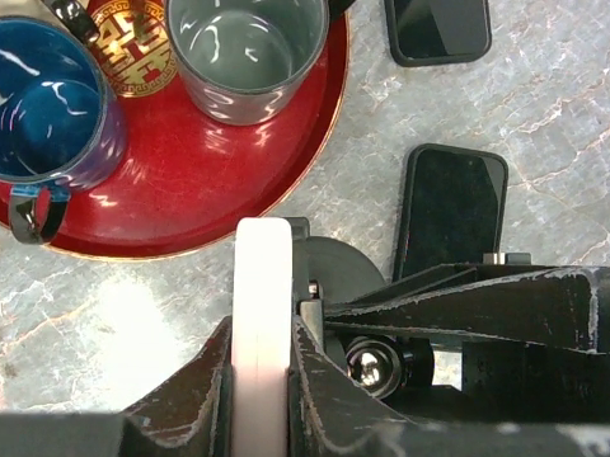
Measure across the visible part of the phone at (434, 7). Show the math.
Actual span ≈ 7.8 cm
Opposite edges: (385, 13), (486, 2)
Span in the image = √((486 − 385)² + (13 − 2)²) = 102 px
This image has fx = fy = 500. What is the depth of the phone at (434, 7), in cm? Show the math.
Depth = focal length × actual span / span in the image = 500 × 7.8 / 102 = 38.2 cm
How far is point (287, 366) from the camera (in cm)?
10.7
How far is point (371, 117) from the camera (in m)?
0.370
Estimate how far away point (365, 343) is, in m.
0.187
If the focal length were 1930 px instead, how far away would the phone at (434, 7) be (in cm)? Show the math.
Depth = focal length × actual span / span in the image = 1930 × 7.8 / 102 = 147.6 cm
